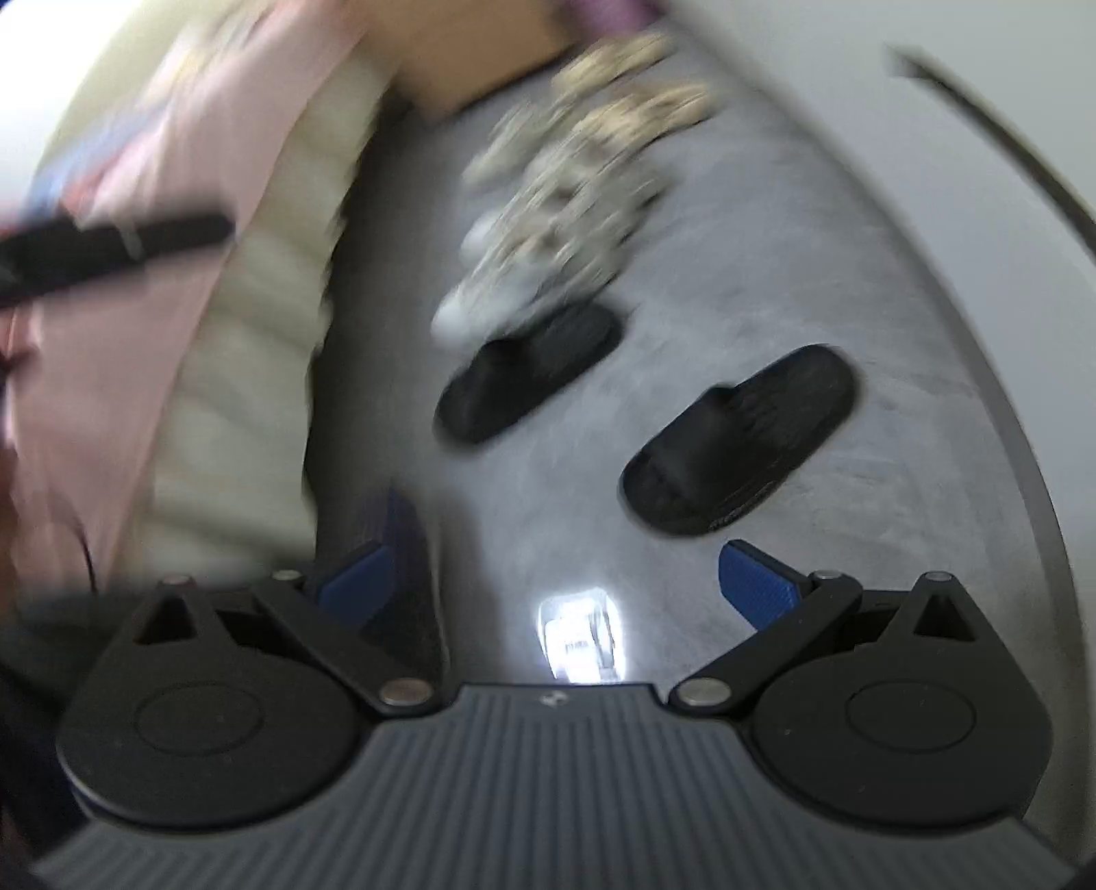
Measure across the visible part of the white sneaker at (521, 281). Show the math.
Actual size ≈ 11.6 cm
Endpoints: (503, 242), (538, 317)
Apparent size = √((538 − 503)² + (317 − 242)²) = 83 px
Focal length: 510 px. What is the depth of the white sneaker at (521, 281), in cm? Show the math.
Depth = focal length × actual size ÷ apparent size = 510 × 11.6 ÷ 83 = 71.3 cm
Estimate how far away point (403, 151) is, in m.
1.216
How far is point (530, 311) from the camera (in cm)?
69.8
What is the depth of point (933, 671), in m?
0.051
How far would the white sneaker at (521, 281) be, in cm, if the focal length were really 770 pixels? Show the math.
Depth = focal length × actual size ÷ apparent size = 770 × 11.6 ÷ 83 = 107.6 cm
